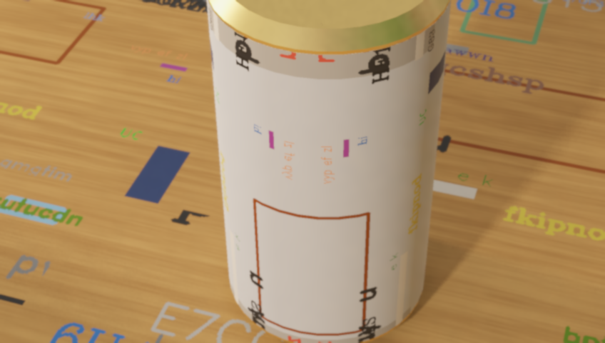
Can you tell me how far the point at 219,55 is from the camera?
286 mm

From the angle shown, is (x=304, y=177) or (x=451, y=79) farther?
(x=451, y=79)

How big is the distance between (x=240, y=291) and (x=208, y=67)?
144 mm

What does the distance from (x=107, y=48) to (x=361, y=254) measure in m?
0.205

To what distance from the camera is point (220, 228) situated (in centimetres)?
38.6

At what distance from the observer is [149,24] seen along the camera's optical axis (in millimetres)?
485

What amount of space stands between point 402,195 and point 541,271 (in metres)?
0.087

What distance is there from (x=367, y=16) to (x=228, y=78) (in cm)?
4.3

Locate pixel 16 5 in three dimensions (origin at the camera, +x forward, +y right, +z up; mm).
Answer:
(498, -134, 77)

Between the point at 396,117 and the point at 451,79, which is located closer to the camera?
the point at 396,117

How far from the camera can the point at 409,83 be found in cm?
27.9

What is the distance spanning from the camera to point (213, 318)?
0.354 m

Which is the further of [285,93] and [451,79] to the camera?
[451,79]

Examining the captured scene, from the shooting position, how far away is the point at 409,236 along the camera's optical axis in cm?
32.1

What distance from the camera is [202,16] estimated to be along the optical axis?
489 millimetres

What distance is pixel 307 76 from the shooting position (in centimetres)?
26.9

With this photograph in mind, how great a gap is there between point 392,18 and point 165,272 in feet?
0.472

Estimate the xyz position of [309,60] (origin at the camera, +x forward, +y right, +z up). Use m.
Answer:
(0.265, 0.002, 0.028)

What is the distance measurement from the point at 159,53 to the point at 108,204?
97 millimetres

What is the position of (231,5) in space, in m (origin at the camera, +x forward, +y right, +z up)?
(0.274, -0.018, 0.043)

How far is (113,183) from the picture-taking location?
404mm
